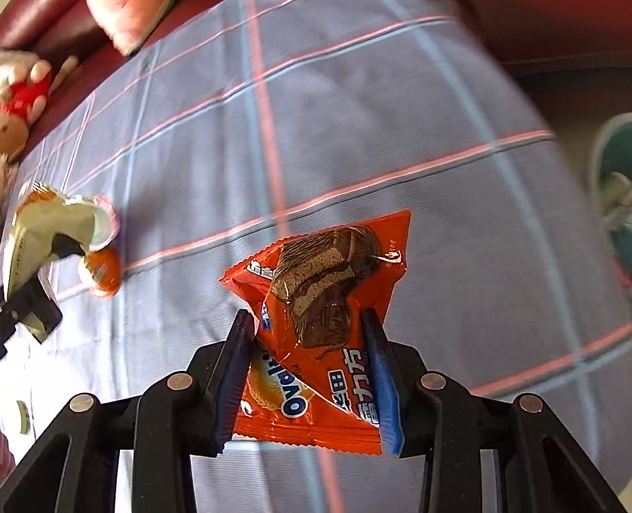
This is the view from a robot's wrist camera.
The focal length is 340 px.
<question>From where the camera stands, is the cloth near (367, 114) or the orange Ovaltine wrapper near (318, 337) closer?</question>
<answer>orange Ovaltine wrapper</answer>
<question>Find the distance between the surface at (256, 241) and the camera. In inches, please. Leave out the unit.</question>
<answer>9.6</answer>
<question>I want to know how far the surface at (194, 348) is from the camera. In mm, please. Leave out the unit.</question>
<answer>235</answer>
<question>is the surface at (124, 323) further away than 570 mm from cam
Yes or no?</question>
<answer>no</answer>
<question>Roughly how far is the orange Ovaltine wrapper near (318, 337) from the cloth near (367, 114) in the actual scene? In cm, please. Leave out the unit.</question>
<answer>20.1</answer>
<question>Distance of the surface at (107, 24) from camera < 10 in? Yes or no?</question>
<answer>no</answer>
